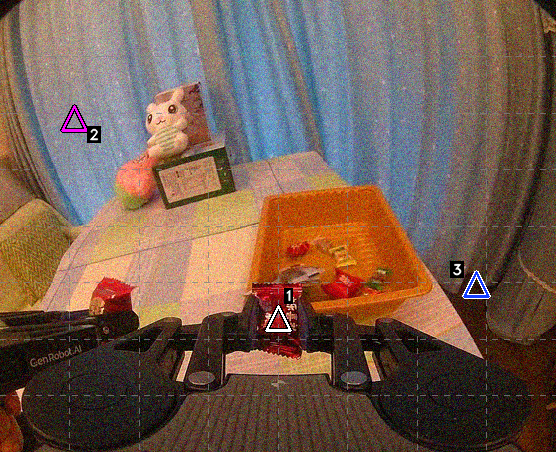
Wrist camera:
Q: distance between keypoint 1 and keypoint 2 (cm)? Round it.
The estimated distance from keypoint 2 to keypoint 1 is 142 cm.
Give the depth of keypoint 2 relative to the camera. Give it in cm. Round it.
The camera sees keypoint 2 at a depth of 89 cm.
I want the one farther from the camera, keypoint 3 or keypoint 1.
Depth comparison of keypoint 3 and keypoint 1: the farther is keypoint 3.
